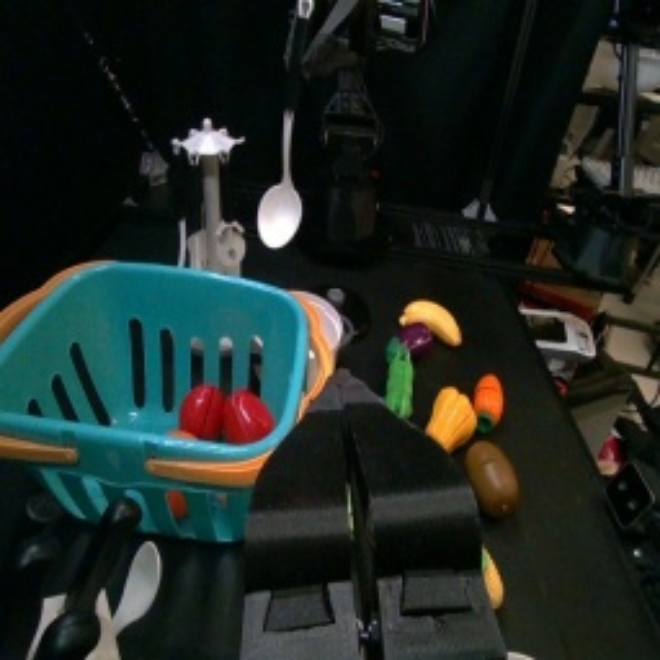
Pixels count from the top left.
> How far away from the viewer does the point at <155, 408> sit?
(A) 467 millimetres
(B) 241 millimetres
A
